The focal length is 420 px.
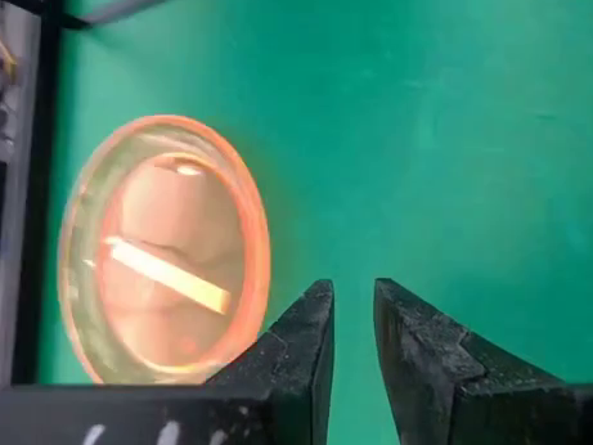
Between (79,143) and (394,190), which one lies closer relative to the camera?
(394,190)

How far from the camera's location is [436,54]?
0.170 meters

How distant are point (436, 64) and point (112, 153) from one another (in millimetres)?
194

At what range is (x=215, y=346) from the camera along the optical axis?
214 millimetres

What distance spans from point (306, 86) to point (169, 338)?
0.153m

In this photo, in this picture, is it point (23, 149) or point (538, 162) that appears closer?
point (538, 162)

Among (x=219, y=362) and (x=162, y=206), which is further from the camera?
(x=162, y=206)

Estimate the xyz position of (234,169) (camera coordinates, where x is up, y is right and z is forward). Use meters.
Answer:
(0.028, -0.032, 0.220)

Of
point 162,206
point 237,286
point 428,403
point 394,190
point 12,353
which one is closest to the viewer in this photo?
point 428,403

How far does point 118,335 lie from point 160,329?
0.121 ft

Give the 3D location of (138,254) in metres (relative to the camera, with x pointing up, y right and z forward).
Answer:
(-0.019, -0.094, 0.254)

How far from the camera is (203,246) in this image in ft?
0.745

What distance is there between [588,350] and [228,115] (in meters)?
0.195

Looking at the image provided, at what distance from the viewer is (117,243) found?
26.5 cm

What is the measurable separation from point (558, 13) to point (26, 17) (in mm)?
345

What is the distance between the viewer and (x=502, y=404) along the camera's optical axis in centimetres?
4.5

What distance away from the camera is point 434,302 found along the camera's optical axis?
163 millimetres

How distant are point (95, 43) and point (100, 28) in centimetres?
1.0

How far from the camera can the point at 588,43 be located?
5.53 inches

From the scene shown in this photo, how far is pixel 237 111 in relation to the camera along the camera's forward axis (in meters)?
0.227

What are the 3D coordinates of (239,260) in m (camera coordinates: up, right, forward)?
(-0.019, -0.028, 0.212)

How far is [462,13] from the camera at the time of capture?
16.5cm

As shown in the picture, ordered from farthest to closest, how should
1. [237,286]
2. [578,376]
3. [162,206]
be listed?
[162,206]
[237,286]
[578,376]
